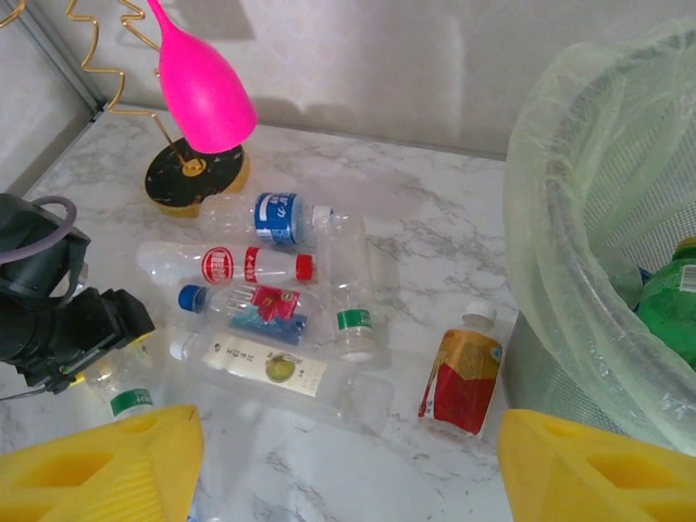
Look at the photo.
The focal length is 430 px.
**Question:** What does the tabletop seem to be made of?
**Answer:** It looks like white marble with grey veins, or a marble-patterned covering.

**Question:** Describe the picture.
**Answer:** Several plastic bottles lie on a white marble-look surface between a pink lamp and a lined mesh bin, with a black gripper at the left and yellow jaws at the bottom.

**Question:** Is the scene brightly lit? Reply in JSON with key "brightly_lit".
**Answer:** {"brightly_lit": true}

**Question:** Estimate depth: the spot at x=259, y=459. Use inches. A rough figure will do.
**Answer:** 17

